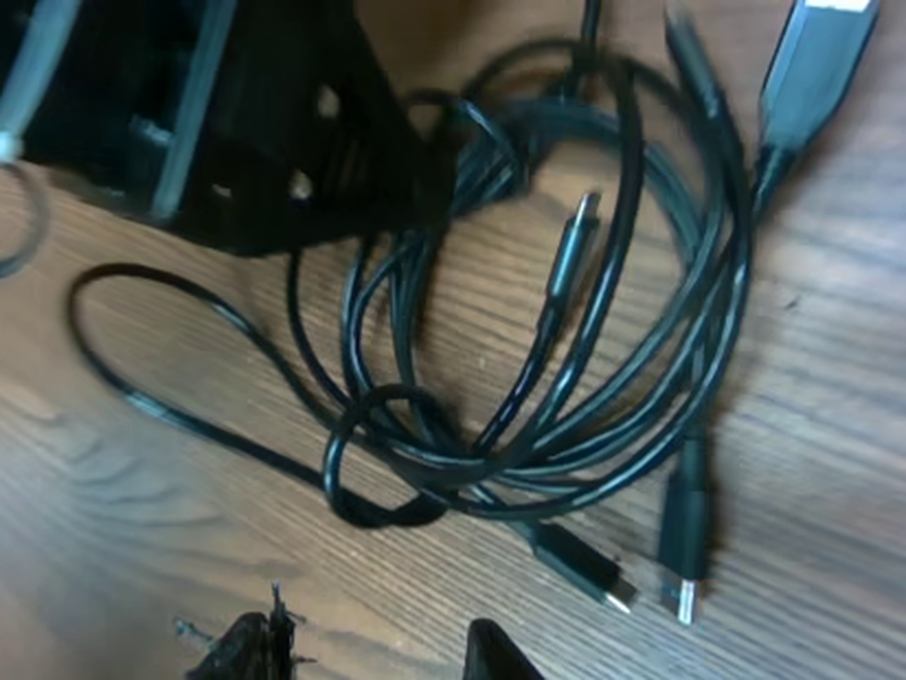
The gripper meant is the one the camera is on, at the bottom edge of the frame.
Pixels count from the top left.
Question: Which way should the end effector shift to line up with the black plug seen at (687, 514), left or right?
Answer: right

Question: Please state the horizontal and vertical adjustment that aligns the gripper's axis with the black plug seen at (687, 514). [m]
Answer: right by 0.081 m; down by 0.037 m

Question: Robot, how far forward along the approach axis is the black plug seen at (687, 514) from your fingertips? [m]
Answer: ~0.086 m

